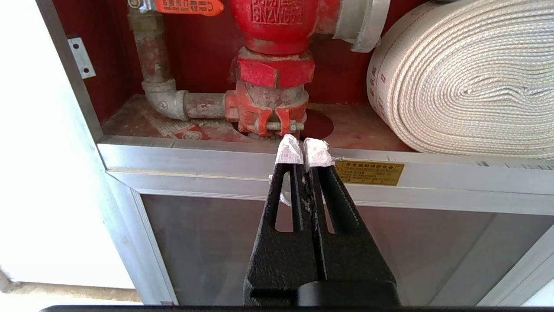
From the viewpoint of this photo, the fire hydrant cabinet at [216, 160] is 324 millimetres away.
Comparing the spot at [106, 272] and the small gold nameplate at [369, 171], the smaller distance from the camera belongs to the small gold nameplate at [369, 171].
The camera sees the spot at [501, 80] at a depth of 297 millimetres.
The fire hydrant cabinet at [216, 160] and the small gold nameplate at [369, 171] are 179 millimetres apart.
The depth offset of the spot at [22, 207] relative to the spot at [104, 59] is 359 millimetres.
Out of the spot at [454, 122] and the spot at [371, 22], the one further from the camera is the spot at [454, 122].
The spot at [43, 231] is at a depth of 781 millimetres.
